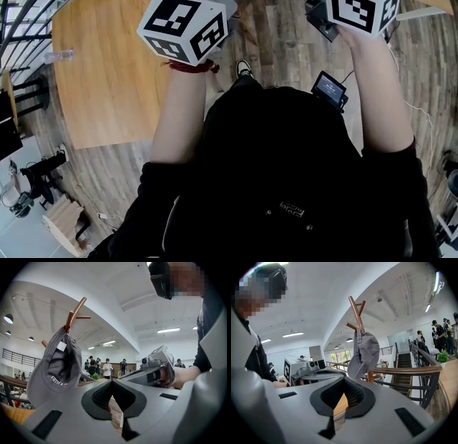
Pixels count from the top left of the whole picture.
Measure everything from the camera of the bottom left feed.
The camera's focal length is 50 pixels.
What's the depth to the surface at (88, 309) in metres?

0.70 m

What distance separates the wooden coat stand at (75, 315) from the camera in metres?

0.21 m

Give me the direct distance from the wooden coat stand at (75, 315) to the surface at (95, 357). I need it in metres.

6.36 m

Which one is farther, camera-wise: the surface at (107, 310) or the surface at (85, 355)?

The surface at (85, 355)

Measure how far the surface at (85, 355) and the surface at (101, 329) are from each other. I need it in metres.

3.73 m

How far off is the surface at (101, 329) from whoever took this picture in metres?

3.15 m

I want to know how far the surface at (95, 357) is from the camera. I need it in metres.

6.25 m

camera distance: the surface at (77, 341) less than the surface at (134, 359)?

No

